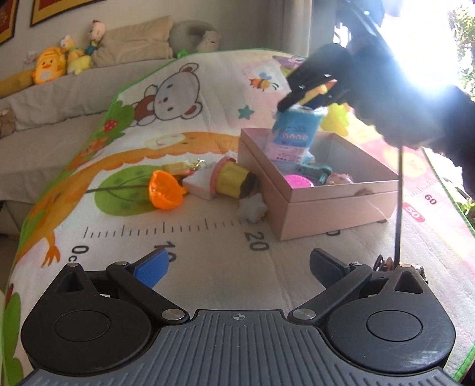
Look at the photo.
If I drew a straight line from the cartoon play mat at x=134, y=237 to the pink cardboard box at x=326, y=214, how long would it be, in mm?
Close to 219 mm.
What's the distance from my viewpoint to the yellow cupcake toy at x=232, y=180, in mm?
The yellow cupcake toy at x=232, y=180 sits about 276 mm away.
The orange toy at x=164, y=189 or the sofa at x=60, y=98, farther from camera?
The sofa is further away.
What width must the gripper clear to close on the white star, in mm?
38 mm, roughly.
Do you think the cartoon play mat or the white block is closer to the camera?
The cartoon play mat is closer.
